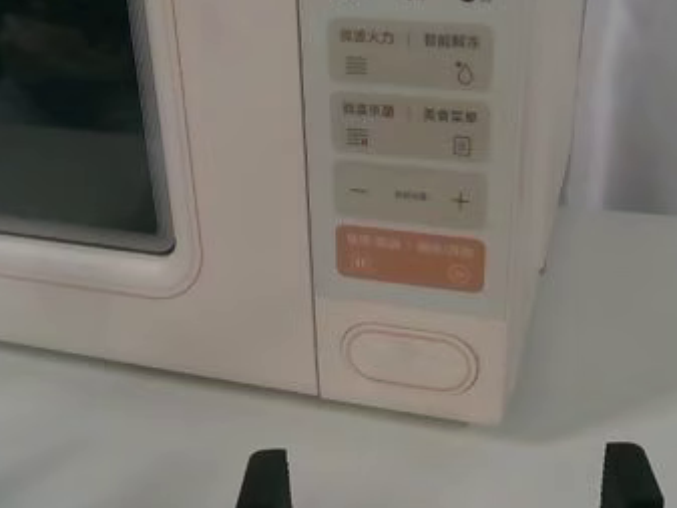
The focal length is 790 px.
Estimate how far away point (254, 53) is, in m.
0.287
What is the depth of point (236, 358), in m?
0.349
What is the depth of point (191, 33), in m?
0.291
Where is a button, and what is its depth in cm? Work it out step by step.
Location: (410, 356)
Edges: (341, 349), (477, 367)
Apparent size = sqrt((477 - 341)^2 + (367 - 349)^2) = 137 px
Real size: about 5.7 cm
Distance from the camera = focal length * real size / apparent size = 790 * 5.7 / 137 = 32.9 cm
